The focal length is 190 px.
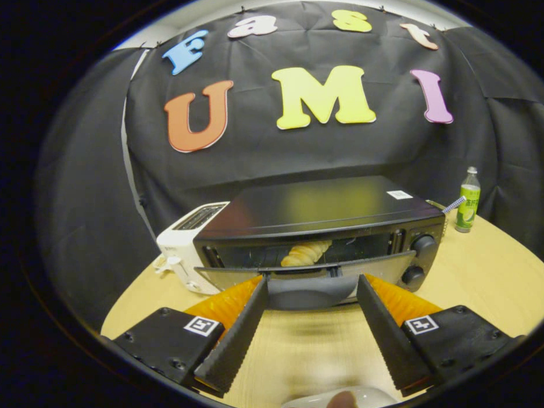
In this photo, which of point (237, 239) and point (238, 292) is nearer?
point (238, 292)

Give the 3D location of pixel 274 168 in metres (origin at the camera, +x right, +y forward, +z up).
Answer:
(0.004, 0.634, 0.135)

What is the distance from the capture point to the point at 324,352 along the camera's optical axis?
17.8 cm

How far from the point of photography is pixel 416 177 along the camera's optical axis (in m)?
0.543

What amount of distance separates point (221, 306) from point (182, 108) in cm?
84.9

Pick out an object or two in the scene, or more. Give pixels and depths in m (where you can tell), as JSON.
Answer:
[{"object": "black boxy toaster oven", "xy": [320, 211], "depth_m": 0.238}, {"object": "grey drop-down door", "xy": [308, 279]}, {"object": "golden twisted pastry", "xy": [304, 254]}, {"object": "green plastic bottle", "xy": [468, 200], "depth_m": 0.286}, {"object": "white slot toaster", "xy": [184, 249], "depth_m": 0.290}]

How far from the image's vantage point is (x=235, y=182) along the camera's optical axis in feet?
2.197

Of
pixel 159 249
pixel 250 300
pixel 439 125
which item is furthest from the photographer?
pixel 159 249

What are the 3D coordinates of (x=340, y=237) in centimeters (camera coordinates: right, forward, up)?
(7.0, 18.6, -4.0)

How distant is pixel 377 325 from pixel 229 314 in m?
0.089

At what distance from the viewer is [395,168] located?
1.804 feet

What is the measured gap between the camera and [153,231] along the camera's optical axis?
32.39 inches

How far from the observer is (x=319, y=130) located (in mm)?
582

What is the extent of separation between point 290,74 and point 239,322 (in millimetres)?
792

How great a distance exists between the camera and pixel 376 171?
0.565 meters

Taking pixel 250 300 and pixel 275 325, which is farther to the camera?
pixel 275 325

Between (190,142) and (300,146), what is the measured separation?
43.0cm

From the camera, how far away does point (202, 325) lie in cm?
7.0
